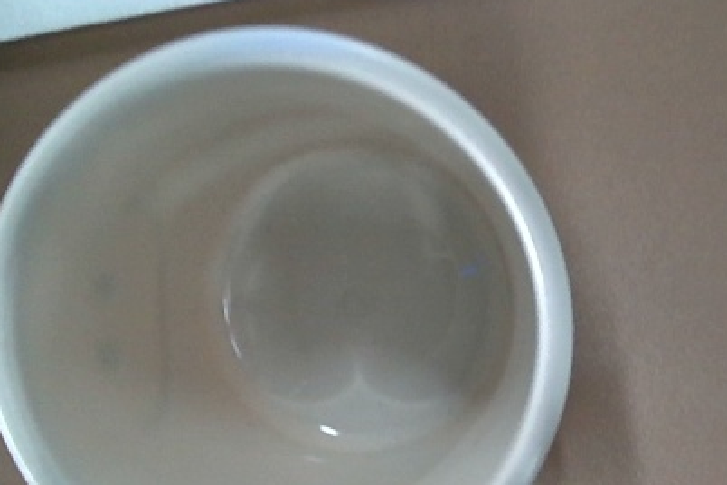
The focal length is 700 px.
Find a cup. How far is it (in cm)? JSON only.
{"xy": [275, 295], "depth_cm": 19.6}
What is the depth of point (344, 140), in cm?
18.9
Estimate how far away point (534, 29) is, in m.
0.190
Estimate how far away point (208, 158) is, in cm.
15.5
